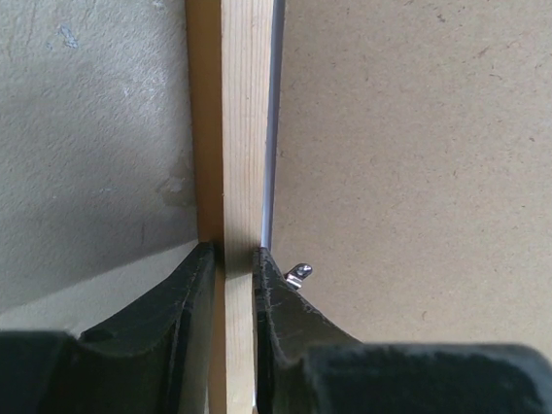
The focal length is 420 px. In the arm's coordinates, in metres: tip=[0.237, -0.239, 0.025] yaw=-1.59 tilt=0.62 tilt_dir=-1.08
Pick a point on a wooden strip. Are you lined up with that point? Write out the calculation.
Wooden strip: pixel (242, 121)
Going straight down, the gripper lands at: (233, 253)
Gap right in the image ≈ 0.000 m
Gap up in the image ≈ 0.052 m
Image right, in the arm's axes = (cos(yaw), sin(yaw)) = (cos(-1.59), sin(-1.59)) = (-0.019, -1.000)
Image up, in the arm's axes = (-sin(yaw), cos(yaw)) = (1.000, -0.019)
Move = gap right * image right + gap up * image up = 0.000 * (-0.019, -1.000) + 0.052 * (1.000, -0.019) = (0.052, -0.001) m
Target = tip + move = (0.237, -0.239) + (0.052, -0.001) = (0.289, -0.240) m
Length of the move = sqrt(0.052^2 + (-0.001)^2) = 0.052 m
Lined up (within 0.02 m)? 0.052 >= 0.02, so no
